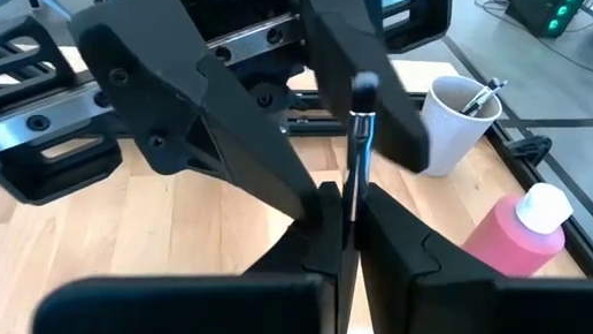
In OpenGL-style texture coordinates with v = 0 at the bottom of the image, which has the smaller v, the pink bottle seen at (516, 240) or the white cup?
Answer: the pink bottle
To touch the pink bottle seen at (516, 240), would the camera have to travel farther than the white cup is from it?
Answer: no
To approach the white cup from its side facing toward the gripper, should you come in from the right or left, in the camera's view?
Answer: left
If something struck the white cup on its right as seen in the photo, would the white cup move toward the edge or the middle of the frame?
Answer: the middle
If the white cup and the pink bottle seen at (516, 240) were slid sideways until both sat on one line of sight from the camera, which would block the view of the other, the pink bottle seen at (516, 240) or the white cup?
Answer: the pink bottle
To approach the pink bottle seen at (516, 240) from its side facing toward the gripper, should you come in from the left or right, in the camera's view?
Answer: left
